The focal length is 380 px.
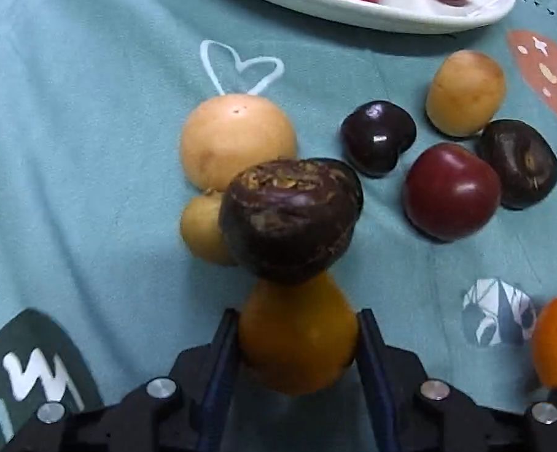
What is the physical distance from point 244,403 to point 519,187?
0.151 m

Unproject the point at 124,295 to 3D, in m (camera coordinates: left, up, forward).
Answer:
(0.057, -0.026, 0.131)

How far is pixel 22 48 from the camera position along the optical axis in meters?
0.166

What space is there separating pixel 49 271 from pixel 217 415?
3.73 inches

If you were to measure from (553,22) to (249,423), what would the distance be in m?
0.374

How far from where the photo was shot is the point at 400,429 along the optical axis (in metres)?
0.068

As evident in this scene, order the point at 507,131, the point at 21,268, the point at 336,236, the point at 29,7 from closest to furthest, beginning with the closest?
the point at 336,236, the point at 21,268, the point at 507,131, the point at 29,7

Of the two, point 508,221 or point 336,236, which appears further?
point 508,221

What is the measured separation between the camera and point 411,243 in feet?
0.496

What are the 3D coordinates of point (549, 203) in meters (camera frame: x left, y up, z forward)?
(-0.149, 0.012, 0.169)

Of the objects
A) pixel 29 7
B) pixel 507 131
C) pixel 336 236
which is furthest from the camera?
pixel 29 7

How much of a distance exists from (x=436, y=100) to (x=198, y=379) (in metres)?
0.151

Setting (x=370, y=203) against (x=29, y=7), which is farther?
(x=29, y=7)

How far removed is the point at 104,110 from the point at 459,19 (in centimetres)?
18.2

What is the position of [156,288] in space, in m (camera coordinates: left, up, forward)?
(0.045, -0.023, 0.134)

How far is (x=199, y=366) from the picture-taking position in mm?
89

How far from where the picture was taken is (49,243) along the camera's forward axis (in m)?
0.133

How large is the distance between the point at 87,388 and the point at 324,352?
8.7cm

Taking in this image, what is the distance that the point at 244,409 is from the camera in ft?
0.399

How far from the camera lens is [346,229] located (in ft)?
0.322

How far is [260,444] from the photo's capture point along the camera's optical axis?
11.8 cm

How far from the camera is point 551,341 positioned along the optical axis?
0.350 feet

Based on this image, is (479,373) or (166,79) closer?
(479,373)
